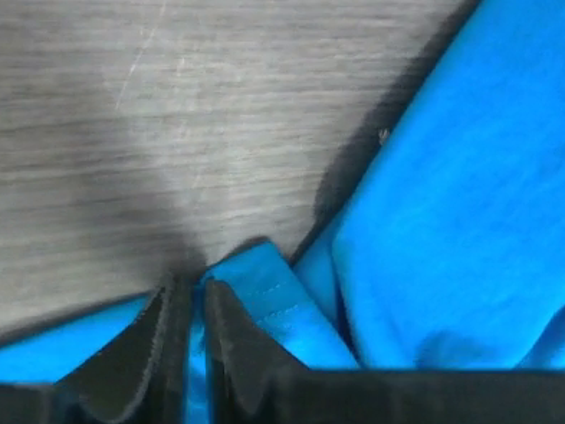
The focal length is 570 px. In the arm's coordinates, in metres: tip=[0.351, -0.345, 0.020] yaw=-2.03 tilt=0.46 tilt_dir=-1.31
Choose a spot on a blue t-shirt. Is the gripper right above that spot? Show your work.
Blue t-shirt: at (522, 170)
Going straight down, the gripper lands at: (190, 278)
Error right in the image ≈ 0.085 m
Error up in the image ≈ 0.027 m
Image right, in the arm's axes = (cos(yaw), sin(yaw)) = (cos(-2.03), sin(-2.03)) = (-0.443, -0.896)
Image up, in the arm's axes = (-sin(yaw), cos(yaw)) = (0.896, -0.443)
Move = error right × image right + error up × image up = 0.085 × (-0.443, -0.896) + 0.027 × (0.896, -0.443) = (-0.013, -0.088) m
Target = tip + move = (0.351, -0.345) + (-0.013, -0.088) = (0.338, -0.433) m
Distance to move = √((-0.013)² + (-0.088)²) = 0.089 m
Lined up (within 0.02 m)? 0.089 ≥ 0.02, so no
